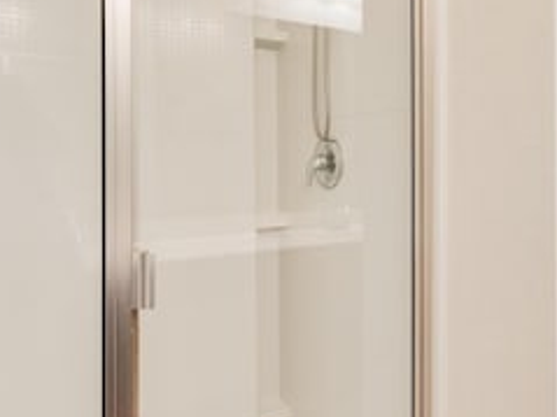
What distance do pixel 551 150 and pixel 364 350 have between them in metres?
0.81

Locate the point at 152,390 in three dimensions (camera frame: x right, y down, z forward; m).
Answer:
(-0.28, 0.45, 1.76)

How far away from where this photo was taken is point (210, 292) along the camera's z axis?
1.90 metres

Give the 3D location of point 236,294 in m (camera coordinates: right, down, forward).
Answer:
(-0.09, 0.24, 1.92)

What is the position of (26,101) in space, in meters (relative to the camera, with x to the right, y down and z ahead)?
(-0.53, -0.25, 1.59)

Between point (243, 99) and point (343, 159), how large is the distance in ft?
1.19

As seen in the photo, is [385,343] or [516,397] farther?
[385,343]

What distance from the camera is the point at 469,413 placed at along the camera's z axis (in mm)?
1339

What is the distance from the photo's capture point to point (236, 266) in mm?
1890

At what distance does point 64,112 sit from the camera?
1.48m

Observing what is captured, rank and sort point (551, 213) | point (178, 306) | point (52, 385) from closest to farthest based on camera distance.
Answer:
point (551, 213) < point (52, 385) < point (178, 306)

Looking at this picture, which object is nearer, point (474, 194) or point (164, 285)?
point (474, 194)

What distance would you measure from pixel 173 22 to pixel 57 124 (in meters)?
0.40

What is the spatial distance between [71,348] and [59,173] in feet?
1.20

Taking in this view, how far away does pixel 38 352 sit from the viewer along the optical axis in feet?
5.24

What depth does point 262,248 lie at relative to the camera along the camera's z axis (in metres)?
1.87

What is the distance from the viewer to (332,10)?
1.63 m

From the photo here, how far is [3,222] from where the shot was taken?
5.35ft

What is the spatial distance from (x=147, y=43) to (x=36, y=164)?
36cm

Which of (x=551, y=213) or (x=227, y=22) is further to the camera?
(x=227, y=22)

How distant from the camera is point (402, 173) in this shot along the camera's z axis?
1464 mm

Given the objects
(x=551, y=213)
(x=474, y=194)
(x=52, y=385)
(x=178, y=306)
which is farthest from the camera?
(x=178, y=306)

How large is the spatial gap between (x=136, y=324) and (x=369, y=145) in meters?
0.68
